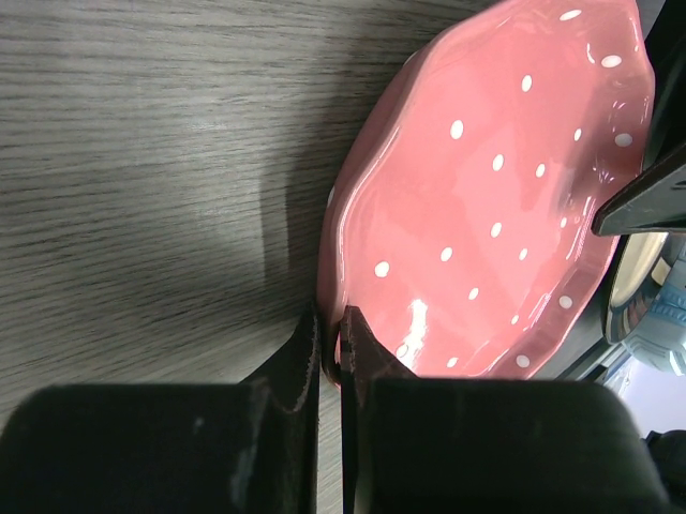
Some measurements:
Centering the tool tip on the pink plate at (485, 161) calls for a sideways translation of 6 cm to the right.
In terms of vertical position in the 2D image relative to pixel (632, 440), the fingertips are further up.
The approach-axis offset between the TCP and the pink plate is 6 cm.
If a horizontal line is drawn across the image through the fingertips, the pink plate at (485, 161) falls above it.
